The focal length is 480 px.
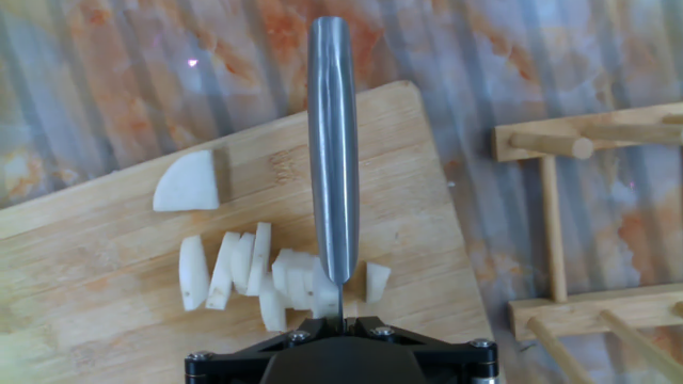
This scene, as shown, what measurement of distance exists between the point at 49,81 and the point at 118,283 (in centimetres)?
13.8

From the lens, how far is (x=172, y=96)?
0.311 metres

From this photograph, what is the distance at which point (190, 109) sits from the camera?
311 mm

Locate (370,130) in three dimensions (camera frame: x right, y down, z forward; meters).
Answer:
(0.015, -0.041, 0.289)

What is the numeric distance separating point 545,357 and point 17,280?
0.350 m

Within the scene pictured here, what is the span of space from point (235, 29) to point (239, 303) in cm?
17.3

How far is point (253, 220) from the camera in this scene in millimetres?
300

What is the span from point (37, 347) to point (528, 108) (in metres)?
0.353

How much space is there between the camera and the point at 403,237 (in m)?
0.296

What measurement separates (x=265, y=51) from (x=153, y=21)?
73 millimetres

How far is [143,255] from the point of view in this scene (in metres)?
0.307

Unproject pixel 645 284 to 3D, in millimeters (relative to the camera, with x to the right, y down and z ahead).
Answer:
(193, 55, 311)

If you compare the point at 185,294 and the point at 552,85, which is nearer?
the point at 185,294

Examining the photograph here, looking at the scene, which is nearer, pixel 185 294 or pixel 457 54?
pixel 185 294

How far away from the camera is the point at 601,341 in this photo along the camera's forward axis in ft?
1.036

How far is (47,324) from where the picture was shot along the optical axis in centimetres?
31.7

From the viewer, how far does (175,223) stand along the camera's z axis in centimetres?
30.3

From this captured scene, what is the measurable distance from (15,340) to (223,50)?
9.30 inches

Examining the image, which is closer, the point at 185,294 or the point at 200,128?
the point at 185,294

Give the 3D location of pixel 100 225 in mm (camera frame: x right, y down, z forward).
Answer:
(-155, 17, 306)

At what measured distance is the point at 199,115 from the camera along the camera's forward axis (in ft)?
1.021
